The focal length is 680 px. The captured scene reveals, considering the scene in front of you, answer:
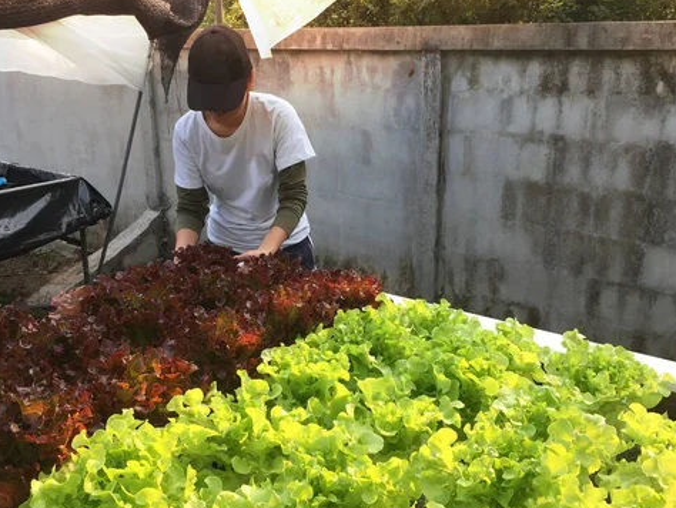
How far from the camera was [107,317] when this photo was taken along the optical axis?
2.31m

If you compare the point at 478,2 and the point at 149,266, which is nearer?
the point at 149,266

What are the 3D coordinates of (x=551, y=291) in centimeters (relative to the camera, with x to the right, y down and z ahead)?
(151, 27, 483)

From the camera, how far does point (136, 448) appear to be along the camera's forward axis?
1592mm

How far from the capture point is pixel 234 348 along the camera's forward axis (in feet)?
7.22

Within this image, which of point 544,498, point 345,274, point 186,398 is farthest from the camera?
point 345,274

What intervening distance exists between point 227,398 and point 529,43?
3428 mm

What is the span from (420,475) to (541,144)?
3418 mm

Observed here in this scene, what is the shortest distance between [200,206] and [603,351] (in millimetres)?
2098

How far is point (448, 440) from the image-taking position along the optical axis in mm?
1644

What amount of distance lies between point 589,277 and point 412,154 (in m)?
1.58

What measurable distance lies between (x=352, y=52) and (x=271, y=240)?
272cm

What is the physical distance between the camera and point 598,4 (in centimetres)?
485

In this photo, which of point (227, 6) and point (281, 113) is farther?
point (227, 6)

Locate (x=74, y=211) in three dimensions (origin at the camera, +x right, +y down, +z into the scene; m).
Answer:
(-1.96, -0.31, 5.05)

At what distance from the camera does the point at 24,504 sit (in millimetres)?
1500

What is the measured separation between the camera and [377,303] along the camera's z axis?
275 centimetres

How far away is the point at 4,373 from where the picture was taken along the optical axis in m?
1.87

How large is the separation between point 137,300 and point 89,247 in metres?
6.50

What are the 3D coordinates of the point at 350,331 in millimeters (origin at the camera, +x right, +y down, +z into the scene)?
(41, 266, 2338)

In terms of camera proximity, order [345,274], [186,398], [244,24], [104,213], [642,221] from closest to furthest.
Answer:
[186,398] → [345,274] → [642,221] → [104,213] → [244,24]

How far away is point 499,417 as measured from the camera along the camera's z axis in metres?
1.94

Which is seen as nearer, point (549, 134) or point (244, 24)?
point (549, 134)
